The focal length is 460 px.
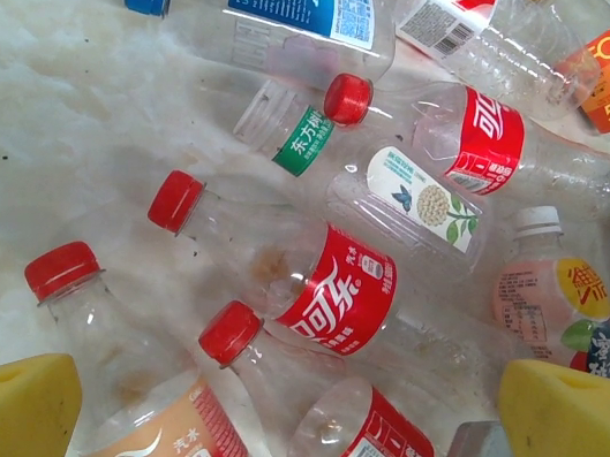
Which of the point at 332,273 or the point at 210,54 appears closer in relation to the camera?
the point at 332,273

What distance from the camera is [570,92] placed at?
354 mm

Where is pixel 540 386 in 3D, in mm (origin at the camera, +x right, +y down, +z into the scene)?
(42, 28, 83)

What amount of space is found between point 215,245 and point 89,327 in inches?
2.83

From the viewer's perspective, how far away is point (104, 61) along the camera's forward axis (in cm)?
26.0

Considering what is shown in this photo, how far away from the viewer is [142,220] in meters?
0.254

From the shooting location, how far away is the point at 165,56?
10.85 inches

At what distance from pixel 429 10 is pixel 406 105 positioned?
0.075 meters

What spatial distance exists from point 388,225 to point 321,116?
0.073 m

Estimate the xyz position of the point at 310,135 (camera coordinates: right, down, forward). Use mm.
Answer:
(3, -52, 253)

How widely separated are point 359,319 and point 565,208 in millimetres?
223

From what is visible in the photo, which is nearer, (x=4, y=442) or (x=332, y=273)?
(x=4, y=442)

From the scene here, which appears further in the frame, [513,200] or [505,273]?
[513,200]

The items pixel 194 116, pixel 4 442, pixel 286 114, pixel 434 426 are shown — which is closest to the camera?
pixel 4 442

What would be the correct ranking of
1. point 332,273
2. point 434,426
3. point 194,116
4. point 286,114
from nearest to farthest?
point 332,273 < point 286,114 < point 194,116 < point 434,426

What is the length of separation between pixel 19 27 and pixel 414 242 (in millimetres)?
256

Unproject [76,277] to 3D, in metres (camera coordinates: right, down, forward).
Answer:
(-0.103, 0.022, 0.200)

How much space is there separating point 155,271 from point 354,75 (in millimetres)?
174

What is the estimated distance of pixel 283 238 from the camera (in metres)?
0.236

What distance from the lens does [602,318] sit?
0.287 meters

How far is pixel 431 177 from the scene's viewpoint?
0.877ft

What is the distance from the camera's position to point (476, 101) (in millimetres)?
292

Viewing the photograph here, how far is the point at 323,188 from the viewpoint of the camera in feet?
0.856
